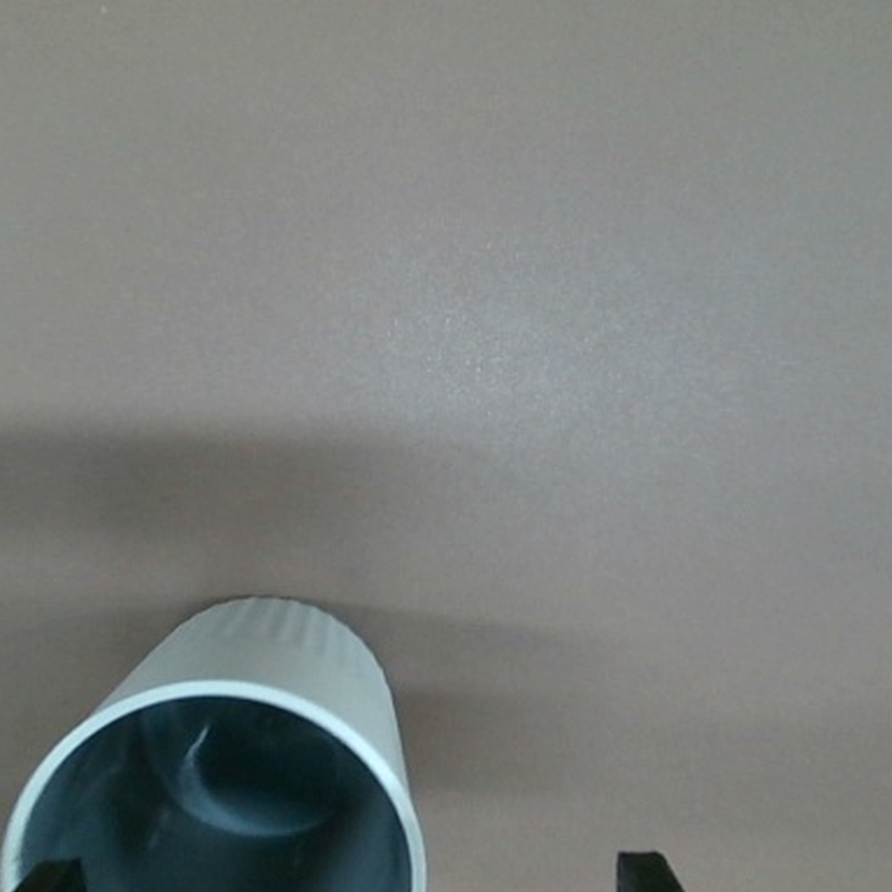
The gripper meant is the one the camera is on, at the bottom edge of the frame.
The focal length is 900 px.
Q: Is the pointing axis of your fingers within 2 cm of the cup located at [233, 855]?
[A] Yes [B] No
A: B
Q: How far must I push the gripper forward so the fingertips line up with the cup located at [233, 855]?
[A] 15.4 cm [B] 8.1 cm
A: B
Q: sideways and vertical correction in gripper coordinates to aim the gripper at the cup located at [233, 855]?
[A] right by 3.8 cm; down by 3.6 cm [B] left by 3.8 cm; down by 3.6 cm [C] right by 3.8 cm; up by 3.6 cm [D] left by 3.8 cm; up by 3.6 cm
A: B
